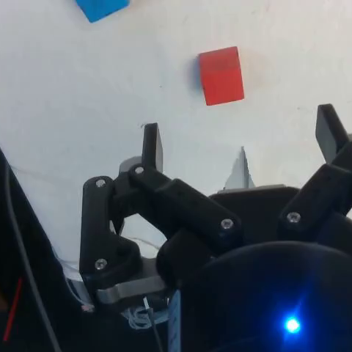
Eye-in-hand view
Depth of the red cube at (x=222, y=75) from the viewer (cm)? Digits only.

54.0

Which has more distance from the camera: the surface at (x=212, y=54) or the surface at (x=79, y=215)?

surface at (x=79, y=215)

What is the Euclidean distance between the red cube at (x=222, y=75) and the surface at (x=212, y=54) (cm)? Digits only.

4.1

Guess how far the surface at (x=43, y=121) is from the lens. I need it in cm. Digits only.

66.3

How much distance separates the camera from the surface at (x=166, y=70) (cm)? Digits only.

59.5

